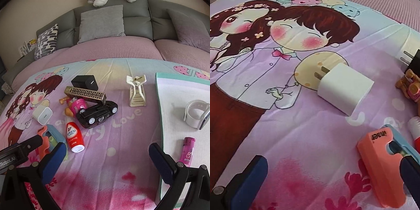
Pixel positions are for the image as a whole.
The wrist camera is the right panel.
the point at (389, 42) or the point at (330, 124) in front ... the point at (330, 124)
the white charger seen at (345, 92) vs the point at (220, 39) nearer ... the white charger seen at (345, 92)
the point at (258, 106) depth from viewpoint ... 15 cm
estimated depth of the point at (303, 117) ... 15 cm
the point at (319, 207) vs the point at (212, 77) nearer ... the point at (319, 207)
estimated 3D distance, the white charger seen at (345, 92) to the point at (303, 117) ... 4 cm
spatial distance the point at (220, 39) to the point at (258, 106) ... 15 cm
